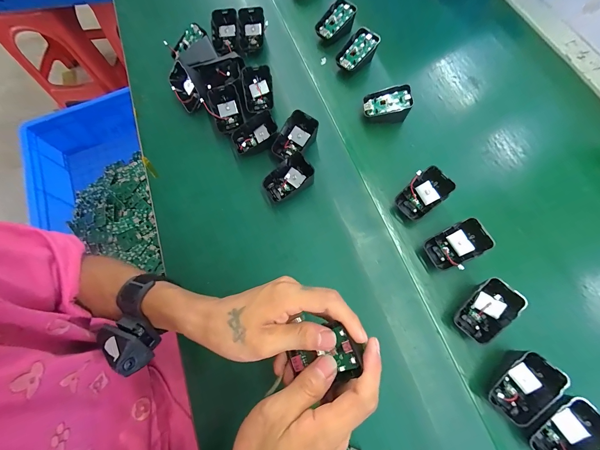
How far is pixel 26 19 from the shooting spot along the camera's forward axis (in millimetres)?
996

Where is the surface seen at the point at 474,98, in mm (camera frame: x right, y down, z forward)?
(281, -203, 437)

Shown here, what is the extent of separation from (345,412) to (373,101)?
39.8cm

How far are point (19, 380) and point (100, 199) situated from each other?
27.96 inches

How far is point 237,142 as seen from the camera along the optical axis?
0.402 meters

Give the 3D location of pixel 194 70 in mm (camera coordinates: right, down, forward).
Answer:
(-167, -245, 430)

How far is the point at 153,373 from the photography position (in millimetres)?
368

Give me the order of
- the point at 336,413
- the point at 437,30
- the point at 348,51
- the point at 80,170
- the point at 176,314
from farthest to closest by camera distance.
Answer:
the point at 80,170 → the point at 437,30 → the point at 348,51 → the point at 176,314 → the point at 336,413

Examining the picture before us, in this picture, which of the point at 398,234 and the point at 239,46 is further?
the point at 239,46

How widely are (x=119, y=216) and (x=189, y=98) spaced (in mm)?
494

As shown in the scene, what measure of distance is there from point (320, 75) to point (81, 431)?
21.65 inches

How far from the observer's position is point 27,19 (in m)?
0.996

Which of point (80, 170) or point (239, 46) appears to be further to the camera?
point (80, 170)

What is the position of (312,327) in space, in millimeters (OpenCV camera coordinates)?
(10, 84, 223)

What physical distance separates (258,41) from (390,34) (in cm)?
49.3

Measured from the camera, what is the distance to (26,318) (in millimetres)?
225

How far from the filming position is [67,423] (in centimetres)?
23.1

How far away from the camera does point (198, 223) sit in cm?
38.5

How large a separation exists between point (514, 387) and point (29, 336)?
1.565 feet

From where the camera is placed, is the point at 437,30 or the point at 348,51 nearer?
the point at 348,51

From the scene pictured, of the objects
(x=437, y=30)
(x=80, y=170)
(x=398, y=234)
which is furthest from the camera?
(x=80, y=170)

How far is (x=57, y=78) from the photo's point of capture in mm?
1483

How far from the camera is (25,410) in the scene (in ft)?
0.647
